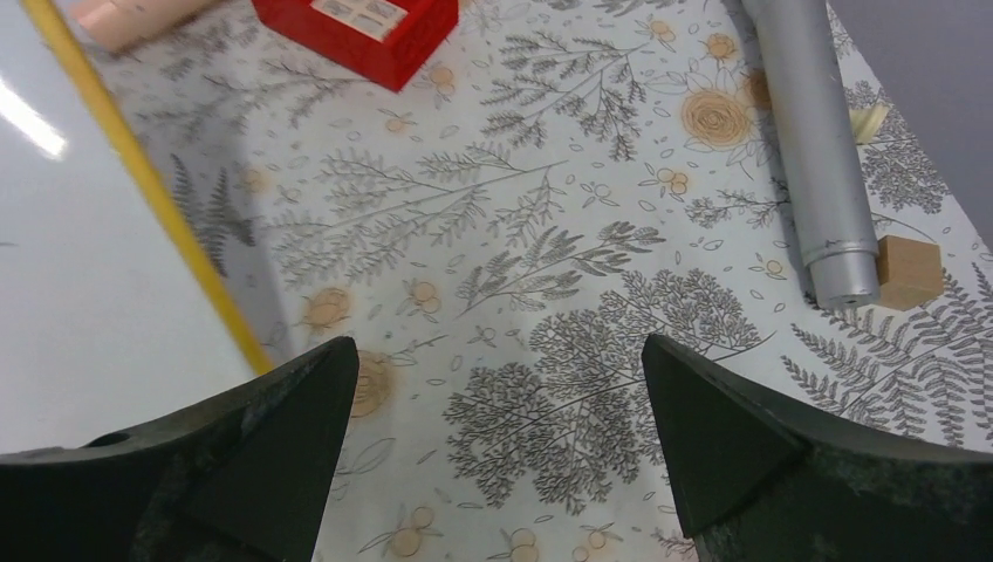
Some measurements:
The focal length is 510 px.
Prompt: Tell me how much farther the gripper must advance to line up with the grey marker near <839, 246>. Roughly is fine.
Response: 0.08 m

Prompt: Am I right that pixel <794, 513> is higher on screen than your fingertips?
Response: no

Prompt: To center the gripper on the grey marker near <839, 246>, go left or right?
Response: right

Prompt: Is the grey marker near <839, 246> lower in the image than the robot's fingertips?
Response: no

